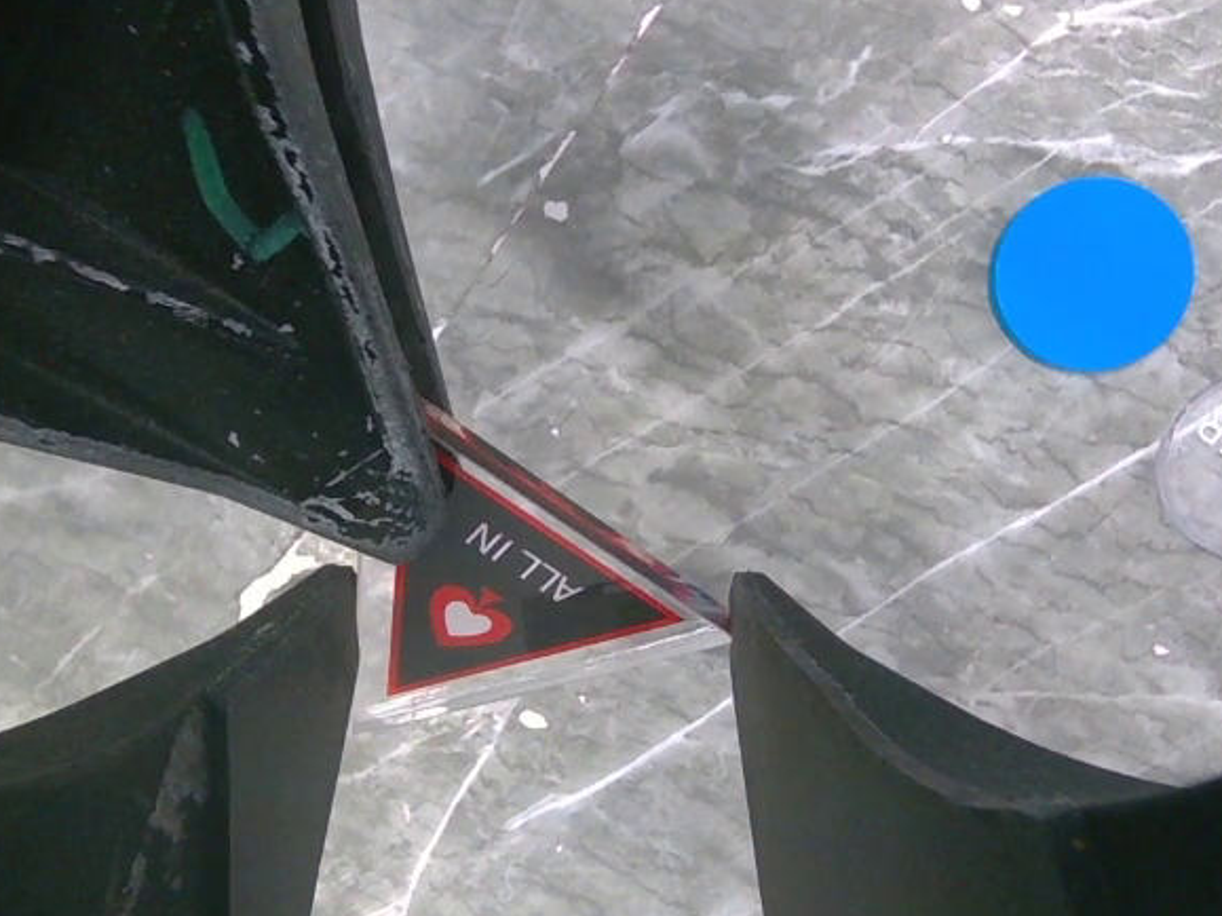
Camera distance of the blue disc at column 1092, row 264? (Unit: centimetres) Round it. Say it as you would aloud. Answer: twenty-four centimetres
Is the blue disc at column 1092, row 264 more than 10 centimetres in width? Answer: no
